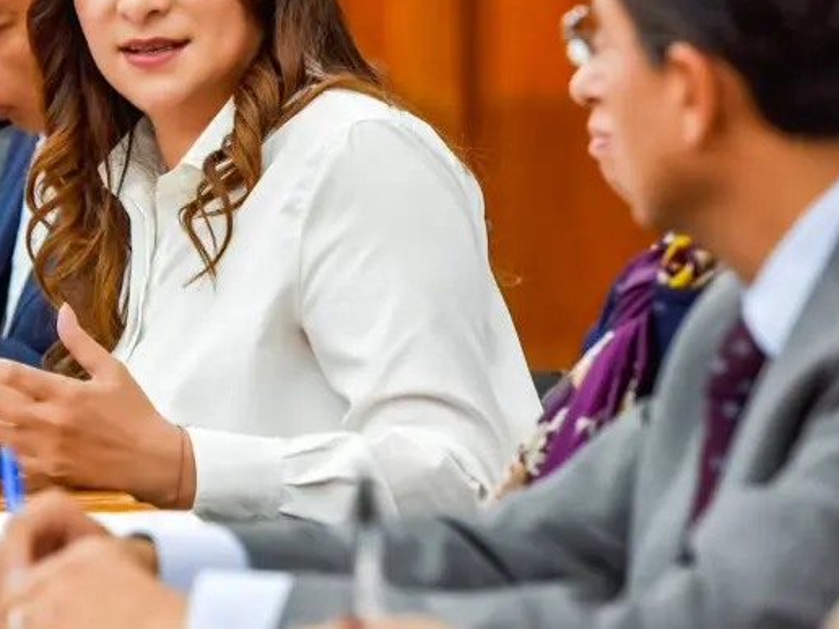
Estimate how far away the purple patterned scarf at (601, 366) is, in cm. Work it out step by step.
Endpoints: (671, 233), (520, 488)
True size ≈ 23.4 cm
Size in the image = sqrt((671 - 520)^2 + (488 - 233)^2) = 296 px
Focal length ≈ 4780 px
Depth = focal length * true size / size in the image = 4780 * 23.4 / 296 = 377.9 cm
